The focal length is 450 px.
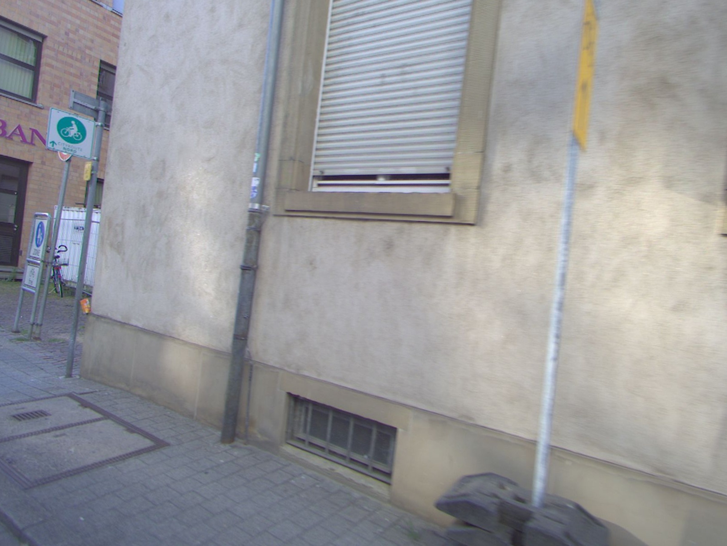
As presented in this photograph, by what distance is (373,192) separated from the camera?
3.39 metres

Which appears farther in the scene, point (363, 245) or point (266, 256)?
point (266, 256)

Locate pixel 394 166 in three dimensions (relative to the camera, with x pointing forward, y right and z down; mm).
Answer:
(3247, 225, -735)

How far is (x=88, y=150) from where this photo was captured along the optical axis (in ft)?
16.6

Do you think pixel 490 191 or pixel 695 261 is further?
pixel 490 191

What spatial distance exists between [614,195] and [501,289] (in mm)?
756

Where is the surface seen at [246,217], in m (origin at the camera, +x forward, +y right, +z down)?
(3.82, -0.98, -0.44)

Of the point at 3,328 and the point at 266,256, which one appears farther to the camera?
the point at 3,328

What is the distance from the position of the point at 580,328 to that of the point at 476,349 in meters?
0.58

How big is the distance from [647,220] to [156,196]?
4238 mm

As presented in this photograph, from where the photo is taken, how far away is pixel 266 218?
144 inches

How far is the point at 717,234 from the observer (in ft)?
6.73

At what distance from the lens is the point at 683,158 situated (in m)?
2.15

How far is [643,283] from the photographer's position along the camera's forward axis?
2.21 meters

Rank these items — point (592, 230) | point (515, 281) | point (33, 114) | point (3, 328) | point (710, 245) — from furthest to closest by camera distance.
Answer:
point (33, 114)
point (3, 328)
point (515, 281)
point (592, 230)
point (710, 245)

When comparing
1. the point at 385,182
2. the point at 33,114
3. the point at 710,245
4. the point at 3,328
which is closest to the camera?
the point at 710,245

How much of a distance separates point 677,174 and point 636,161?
196 millimetres

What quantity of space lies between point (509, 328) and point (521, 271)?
0.32 metres

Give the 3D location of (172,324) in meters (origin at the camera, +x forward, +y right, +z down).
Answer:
(4.29, -1.80, 0.46)

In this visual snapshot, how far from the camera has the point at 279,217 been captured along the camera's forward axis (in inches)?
141

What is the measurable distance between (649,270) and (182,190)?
12.7 feet

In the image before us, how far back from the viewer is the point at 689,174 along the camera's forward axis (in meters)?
2.13

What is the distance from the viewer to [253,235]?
3589 mm
